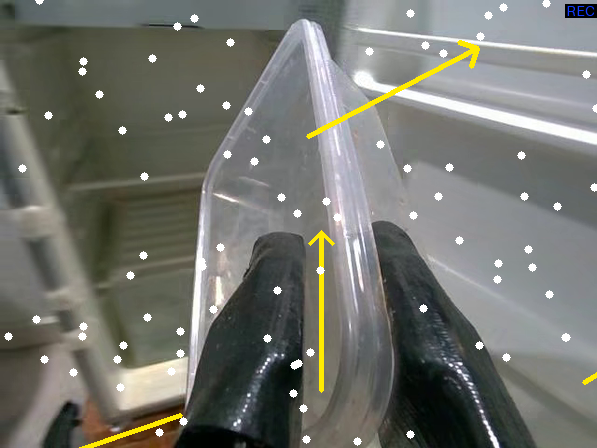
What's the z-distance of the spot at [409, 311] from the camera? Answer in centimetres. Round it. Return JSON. {"result_cm": 6}
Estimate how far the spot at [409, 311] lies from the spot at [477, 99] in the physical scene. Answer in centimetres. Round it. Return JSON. {"result_cm": 31}
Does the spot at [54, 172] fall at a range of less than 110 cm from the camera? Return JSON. {"result": true}
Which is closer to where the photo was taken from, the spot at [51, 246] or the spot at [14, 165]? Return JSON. {"result": "spot at [14, 165]"}
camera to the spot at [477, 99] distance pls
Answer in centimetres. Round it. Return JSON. {"result_cm": 31}
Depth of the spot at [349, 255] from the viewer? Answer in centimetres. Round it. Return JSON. {"result_cm": 7}
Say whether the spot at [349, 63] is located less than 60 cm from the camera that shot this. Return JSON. {"result": true}
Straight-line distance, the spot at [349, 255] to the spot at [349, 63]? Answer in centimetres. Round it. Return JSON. {"result_cm": 35}
